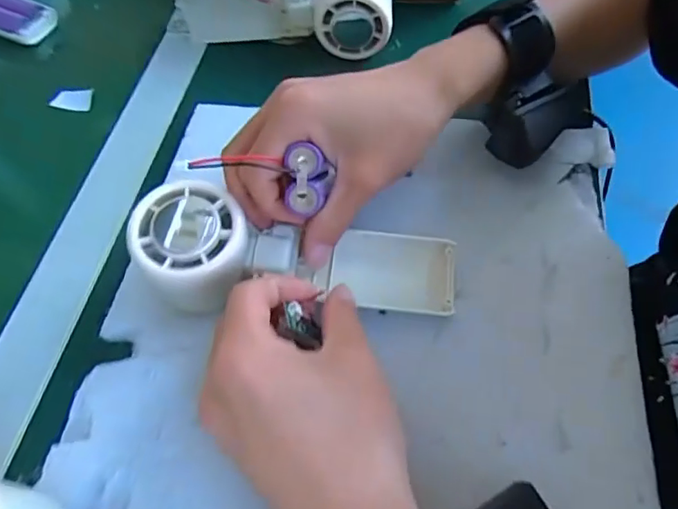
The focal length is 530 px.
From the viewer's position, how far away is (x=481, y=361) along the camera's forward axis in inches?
10.55

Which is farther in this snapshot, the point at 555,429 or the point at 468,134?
the point at 468,134

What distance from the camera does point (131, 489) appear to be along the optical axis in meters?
0.255

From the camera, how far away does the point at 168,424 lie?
0.891ft

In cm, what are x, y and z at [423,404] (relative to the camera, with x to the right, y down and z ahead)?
(4.2, 7.3, 26.1)

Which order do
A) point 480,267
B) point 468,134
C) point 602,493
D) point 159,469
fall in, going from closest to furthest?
point 602,493 → point 159,469 → point 480,267 → point 468,134

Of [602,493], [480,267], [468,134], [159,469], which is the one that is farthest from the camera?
[468,134]

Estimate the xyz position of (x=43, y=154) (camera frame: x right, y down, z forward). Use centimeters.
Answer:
(-42.0, -14.4, 77.7)

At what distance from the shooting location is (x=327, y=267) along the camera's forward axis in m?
0.282

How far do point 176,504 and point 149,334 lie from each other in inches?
3.44

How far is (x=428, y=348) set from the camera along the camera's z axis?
0.275 meters

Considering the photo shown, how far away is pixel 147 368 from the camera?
28.4 centimetres

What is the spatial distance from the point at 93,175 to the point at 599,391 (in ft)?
1.118

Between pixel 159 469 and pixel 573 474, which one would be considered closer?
pixel 573 474

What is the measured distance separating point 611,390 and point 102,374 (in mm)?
256

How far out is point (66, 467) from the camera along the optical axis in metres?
0.264

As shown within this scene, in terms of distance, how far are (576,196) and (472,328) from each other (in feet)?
0.360

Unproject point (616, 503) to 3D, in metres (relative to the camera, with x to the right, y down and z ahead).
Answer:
(0.121, 0.108, 0.230)

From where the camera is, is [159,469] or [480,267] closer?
[159,469]

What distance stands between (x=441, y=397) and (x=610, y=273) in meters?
0.117

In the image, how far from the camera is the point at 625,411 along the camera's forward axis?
0.245 m

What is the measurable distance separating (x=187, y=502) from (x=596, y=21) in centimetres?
36.0

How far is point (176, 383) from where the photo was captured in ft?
0.921
